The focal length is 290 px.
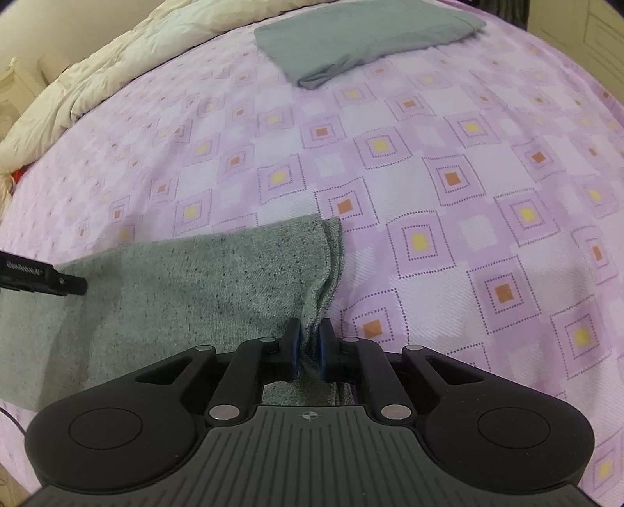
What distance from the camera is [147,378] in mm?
71

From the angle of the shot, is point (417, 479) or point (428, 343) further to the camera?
point (428, 343)

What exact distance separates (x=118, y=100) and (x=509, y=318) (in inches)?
31.71

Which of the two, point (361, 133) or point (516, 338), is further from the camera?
point (361, 133)

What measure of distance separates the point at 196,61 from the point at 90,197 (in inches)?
13.34

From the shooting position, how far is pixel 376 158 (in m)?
0.19

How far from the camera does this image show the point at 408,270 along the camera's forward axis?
15.1 centimetres

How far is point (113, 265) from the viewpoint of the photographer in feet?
0.63

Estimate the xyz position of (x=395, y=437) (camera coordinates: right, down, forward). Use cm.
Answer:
(1.7, 3.3, 5.0)

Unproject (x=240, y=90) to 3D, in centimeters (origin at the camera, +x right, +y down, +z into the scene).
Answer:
(-8.0, -21.0, 29.9)

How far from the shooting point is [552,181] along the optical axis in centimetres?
14.6

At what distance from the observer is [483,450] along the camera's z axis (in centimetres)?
4.2

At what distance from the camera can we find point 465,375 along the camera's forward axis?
73mm

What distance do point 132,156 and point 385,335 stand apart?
1.183ft

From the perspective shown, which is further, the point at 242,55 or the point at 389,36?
the point at 242,55

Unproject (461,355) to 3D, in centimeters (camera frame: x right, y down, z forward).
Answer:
(7.2, 4.1, 12.3)

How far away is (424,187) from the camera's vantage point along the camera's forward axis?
0.17 meters

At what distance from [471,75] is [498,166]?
0.14m

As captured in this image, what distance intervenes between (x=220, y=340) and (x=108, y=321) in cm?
9.9

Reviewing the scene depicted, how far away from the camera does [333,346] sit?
0.10 metres

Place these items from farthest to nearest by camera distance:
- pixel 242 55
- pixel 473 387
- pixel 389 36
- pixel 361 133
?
1. pixel 242 55
2. pixel 389 36
3. pixel 361 133
4. pixel 473 387

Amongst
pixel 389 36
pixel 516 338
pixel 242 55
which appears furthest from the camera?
pixel 242 55

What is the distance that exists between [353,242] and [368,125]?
0.354ft
